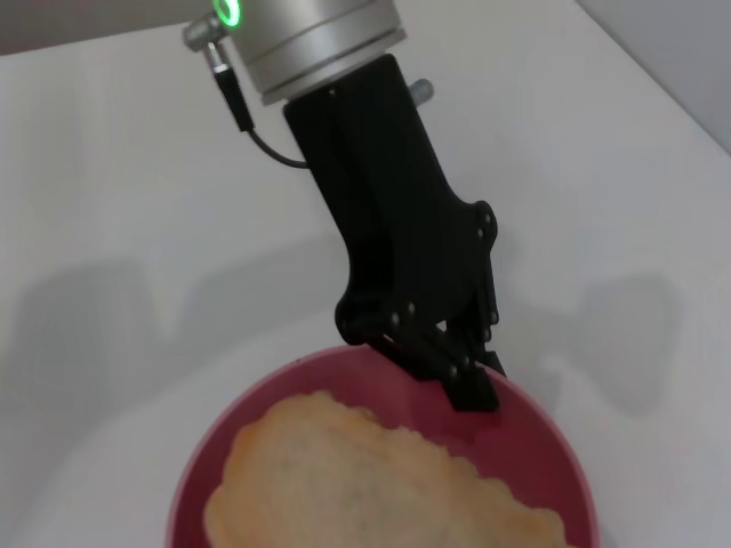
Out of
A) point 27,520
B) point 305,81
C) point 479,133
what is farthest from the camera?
point 479,133

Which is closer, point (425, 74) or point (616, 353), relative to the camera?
point (616, 353)

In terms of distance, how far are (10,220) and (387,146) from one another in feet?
1.129

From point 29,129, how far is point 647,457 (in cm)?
48.8

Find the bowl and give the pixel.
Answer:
(548, 458)

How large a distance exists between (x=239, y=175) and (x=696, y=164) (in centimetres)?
33.0

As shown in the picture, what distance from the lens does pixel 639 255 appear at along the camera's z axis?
1.469ft

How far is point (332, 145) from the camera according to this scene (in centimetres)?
23.8

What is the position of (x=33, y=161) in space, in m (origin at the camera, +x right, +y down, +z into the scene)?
(-0.250, -0.084, 0.513)

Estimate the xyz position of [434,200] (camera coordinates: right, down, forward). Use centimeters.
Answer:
(2.3, -2.8, 25.4)

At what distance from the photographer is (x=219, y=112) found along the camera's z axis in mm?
549

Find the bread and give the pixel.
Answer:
(377, 485)

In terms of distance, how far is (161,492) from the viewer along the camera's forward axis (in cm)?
35.0

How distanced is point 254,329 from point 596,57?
381 mm

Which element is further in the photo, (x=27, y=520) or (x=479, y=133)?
(x=479, y=133)

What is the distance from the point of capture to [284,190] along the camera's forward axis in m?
0.492

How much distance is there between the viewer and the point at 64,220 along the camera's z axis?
47.4 cm

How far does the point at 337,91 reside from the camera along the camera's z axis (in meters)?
0.229

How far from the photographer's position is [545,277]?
17.15 inches
